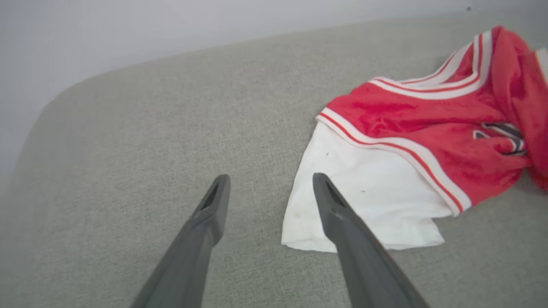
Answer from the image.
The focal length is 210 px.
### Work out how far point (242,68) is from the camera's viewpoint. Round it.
approximately 29 cm

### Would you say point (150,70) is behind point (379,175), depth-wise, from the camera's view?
yes

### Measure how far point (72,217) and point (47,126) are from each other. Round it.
approximately 17 cm

